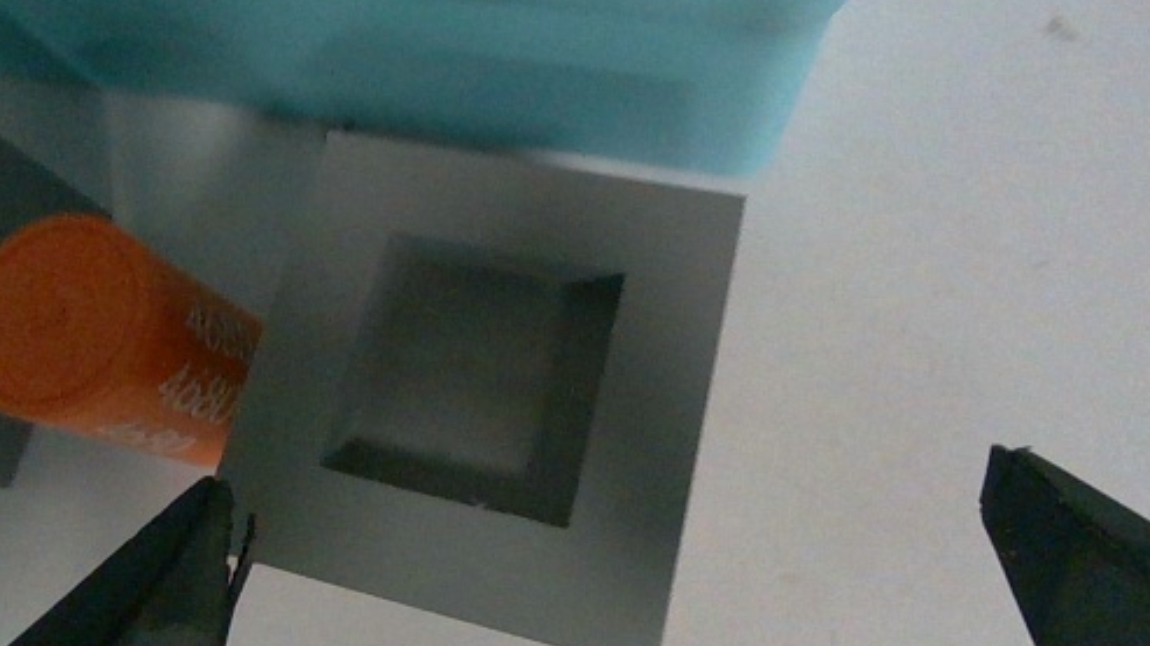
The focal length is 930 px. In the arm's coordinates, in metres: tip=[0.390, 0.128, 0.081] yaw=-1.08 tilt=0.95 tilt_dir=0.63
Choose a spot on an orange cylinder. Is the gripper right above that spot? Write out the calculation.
Orange cylinder: at (87, 336)
Going straight down, the gripper lands at: (607, 561)
Gap right in the image ~ -0.108 m
Gap up in the image ~ 0.046 m
Image right, in the arm's axes = (cos(yaw), sin(yaw)) = (cos(-1.08), sin(-1.08)) = (0.471, -0.882)
Image up, in the arm's axes = (-sin(yaw), cos(yaw)) = (0.882, 0.471)
Move = gap right * image right + gap up * image up = -0.108 * (0.471, -0.882) + 0.046 * (0.882, 0.471) = (-0.010, 0.117) m
Target = tip + move = (0.390, 0.128) + (-0.010, 0.117) = (0.380, 0.245) m
Length of the move = sqrt((-0.010)**2 + 0.117**2) = 0.117 m
Lined up (within 0.02 m)? 0.117 >= 0.02, so no
